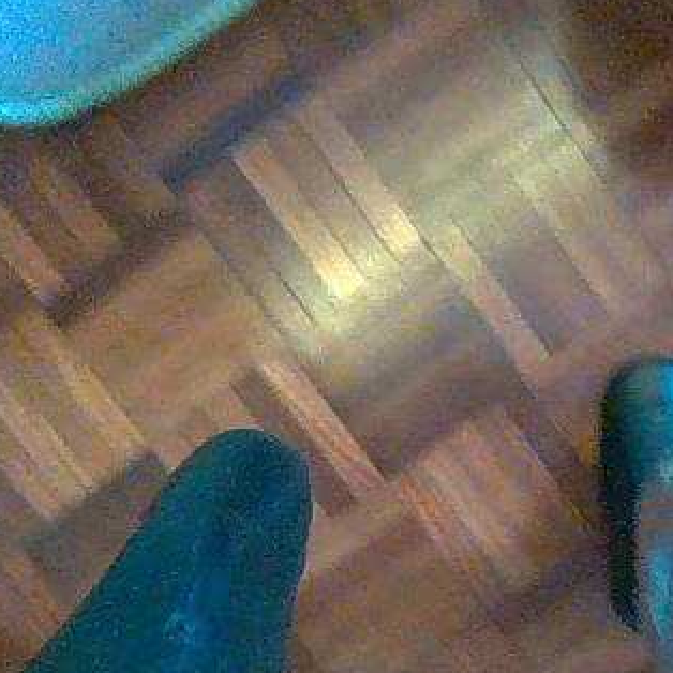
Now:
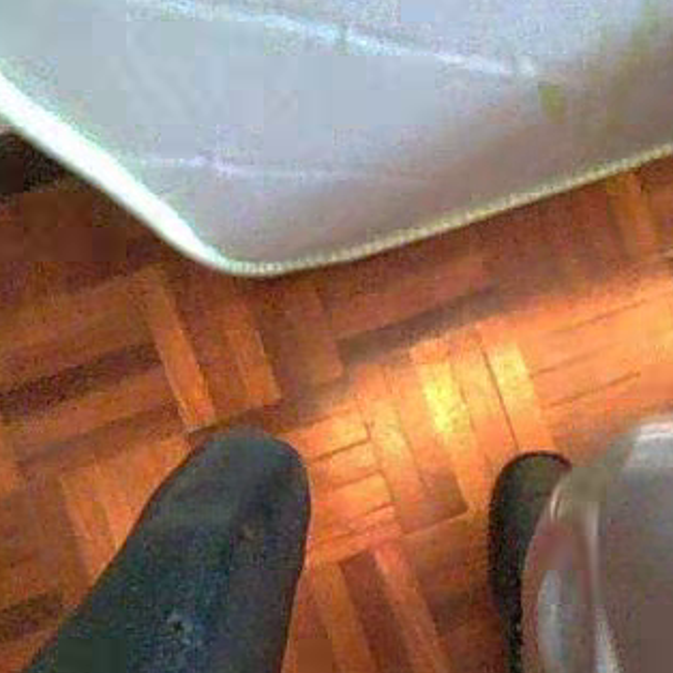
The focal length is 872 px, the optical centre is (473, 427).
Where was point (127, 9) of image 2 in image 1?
out of view
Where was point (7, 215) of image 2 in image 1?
out of view
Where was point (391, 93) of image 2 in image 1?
out of view
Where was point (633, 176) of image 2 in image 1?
out of view
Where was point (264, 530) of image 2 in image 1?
on the gripper
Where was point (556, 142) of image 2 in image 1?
out of view
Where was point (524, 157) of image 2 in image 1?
out of view
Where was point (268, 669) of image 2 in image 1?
on the gripper
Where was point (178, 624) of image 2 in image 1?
on the gripper
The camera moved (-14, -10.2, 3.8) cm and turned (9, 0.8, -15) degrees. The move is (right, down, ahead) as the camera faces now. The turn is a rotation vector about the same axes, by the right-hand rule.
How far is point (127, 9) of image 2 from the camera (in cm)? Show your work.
In image 1: out of view, so can't triangulate
Estimated depth ~ 27.0 cm
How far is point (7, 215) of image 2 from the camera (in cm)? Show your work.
In image 1: out of view, so can't triangulate
Estimated depth ~ 63.8 cm
